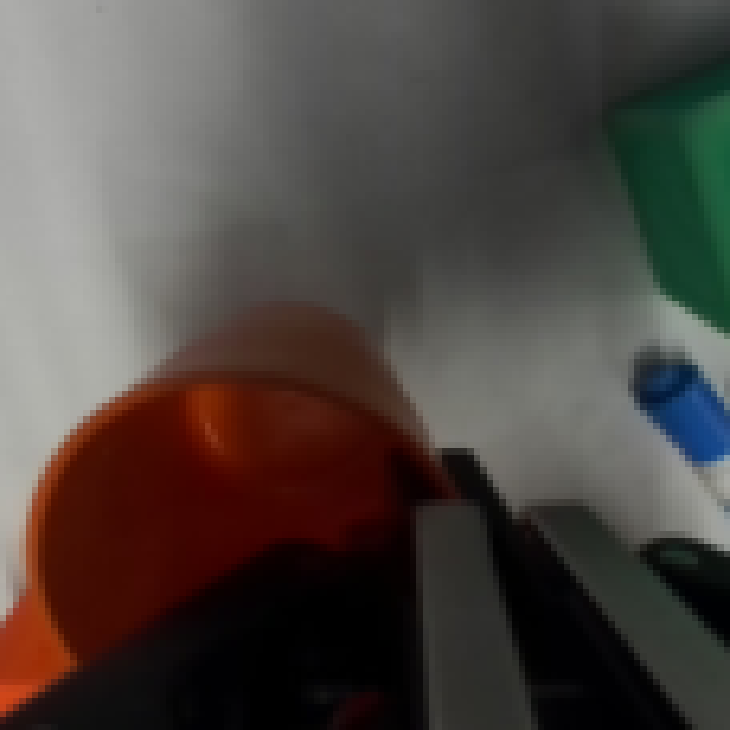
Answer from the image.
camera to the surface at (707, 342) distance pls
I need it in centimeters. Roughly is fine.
24 centimeters.
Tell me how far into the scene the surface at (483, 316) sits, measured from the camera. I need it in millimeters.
232 millimeters.
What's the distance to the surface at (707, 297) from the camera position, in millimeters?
194 millimeters.
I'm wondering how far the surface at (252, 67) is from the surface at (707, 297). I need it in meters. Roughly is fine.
0.13 meters.
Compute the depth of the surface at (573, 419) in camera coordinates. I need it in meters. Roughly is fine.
0.24 meters.
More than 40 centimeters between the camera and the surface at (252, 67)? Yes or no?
No.
